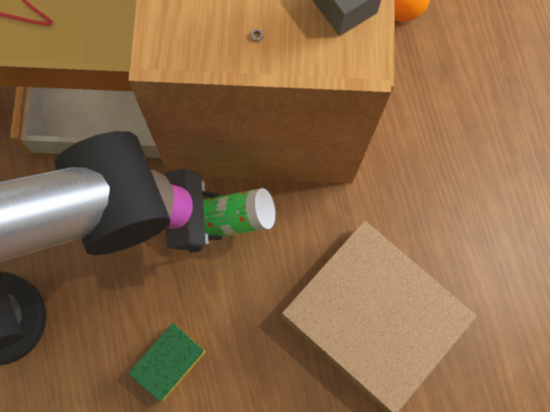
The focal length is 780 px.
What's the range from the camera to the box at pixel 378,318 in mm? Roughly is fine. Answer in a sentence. The range from the camera to the box at pixel 378,318 is 1137 mm.
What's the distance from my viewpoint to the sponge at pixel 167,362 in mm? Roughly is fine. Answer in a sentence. The distance from the camera to the sponge at pixel 167,362 is 1145 mm.
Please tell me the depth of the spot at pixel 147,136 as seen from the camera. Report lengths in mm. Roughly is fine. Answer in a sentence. The estimated depth of the spot at pixel 147,136 from the camera is 1245 mm.
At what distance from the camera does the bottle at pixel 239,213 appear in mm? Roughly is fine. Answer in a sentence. The distance from the camera to the bottle at pixel 239,213 is 1087 mm.
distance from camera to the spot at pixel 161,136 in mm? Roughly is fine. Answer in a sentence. Judging by eye, the spot at pixel 161,136 is 1058 mm from the camera.
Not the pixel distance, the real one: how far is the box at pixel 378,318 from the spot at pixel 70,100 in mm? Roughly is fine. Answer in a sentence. Going straight from the box at pixel 378,318 to the spot at pixel 70,100 covers 601 mm.
